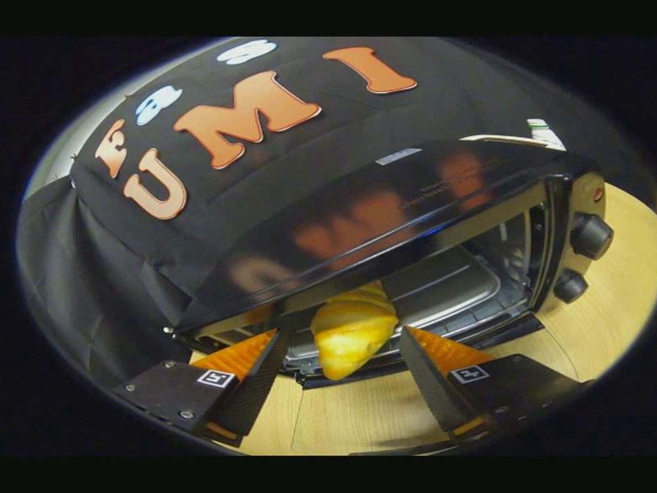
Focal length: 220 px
Point column 437, row 298 appears at a camera distance of 0.177 metres.
The range from the camera to the tray located at column 452, row 288 is 0.176 metres.
The distance separating the tray located at column 452, row 288 and point column 443, row 363 is roughly 0.113 metres.
Measured from the camera, point column 443, row 288 is 0.182 metres away.
Between point column 443, row 363 and point column 390, row 309, the greater distance from the camera belongs to point column 390, row 309.
The actual distance between point column 326, row 321 and point column 509, row 361 is close to 0.136 metres.
The 3D distance between point column 390, row 309 and point column 378, row 268 comes to 0.098 metres.
